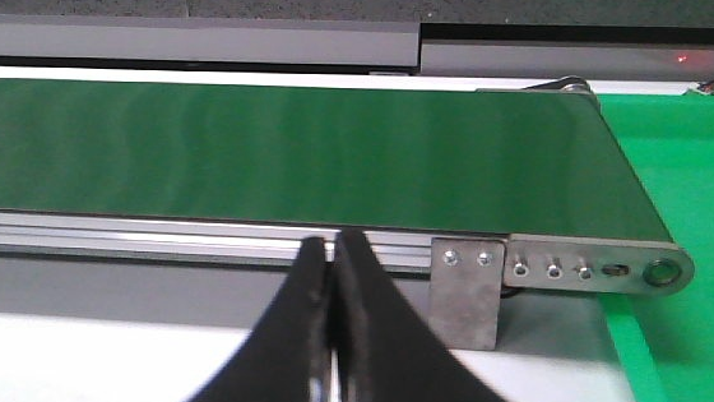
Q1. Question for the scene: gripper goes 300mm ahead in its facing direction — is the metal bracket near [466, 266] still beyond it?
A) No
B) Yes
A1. A

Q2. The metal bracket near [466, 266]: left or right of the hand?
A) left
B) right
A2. B

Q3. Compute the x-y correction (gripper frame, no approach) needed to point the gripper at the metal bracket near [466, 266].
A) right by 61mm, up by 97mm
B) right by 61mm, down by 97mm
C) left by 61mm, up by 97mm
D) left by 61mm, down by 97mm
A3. B

